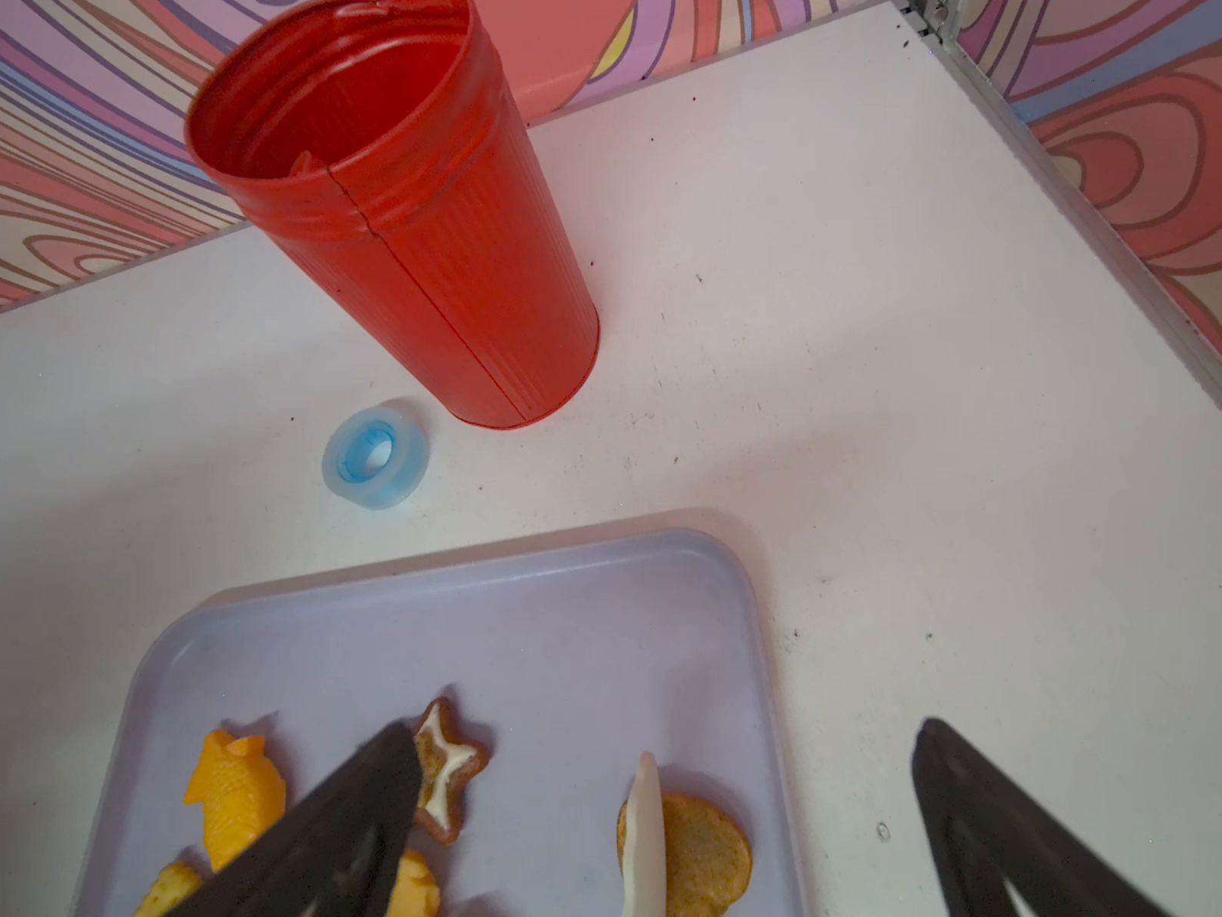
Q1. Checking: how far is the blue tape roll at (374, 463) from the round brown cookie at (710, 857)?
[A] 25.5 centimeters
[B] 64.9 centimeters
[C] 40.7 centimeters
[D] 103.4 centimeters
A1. [A]

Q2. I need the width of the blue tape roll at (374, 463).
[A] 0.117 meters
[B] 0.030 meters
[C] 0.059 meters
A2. [C]

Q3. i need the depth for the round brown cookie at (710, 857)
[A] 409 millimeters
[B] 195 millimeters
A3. [B]

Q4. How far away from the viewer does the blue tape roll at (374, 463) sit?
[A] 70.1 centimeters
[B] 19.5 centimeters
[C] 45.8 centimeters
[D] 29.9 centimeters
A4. [D]

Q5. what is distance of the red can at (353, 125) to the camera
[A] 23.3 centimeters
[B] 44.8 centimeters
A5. [A]

